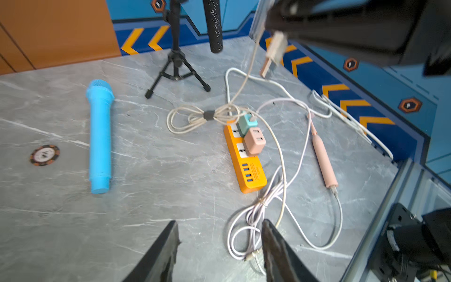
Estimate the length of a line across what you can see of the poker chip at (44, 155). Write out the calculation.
True span ≈ 3.7 cm
Edge pixels: (40, 146), (49, 164)
Span in the image = sqrt((49 - 40)^2 + (164 - 146)^2) = 20 px
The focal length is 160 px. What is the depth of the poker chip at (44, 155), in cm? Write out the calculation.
Depth = focal length * true span / span in the image = 160 * 3.7 / 20 = 29.6 cm
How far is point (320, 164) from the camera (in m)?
0.40
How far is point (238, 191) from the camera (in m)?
0.33
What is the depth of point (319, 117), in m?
0.52
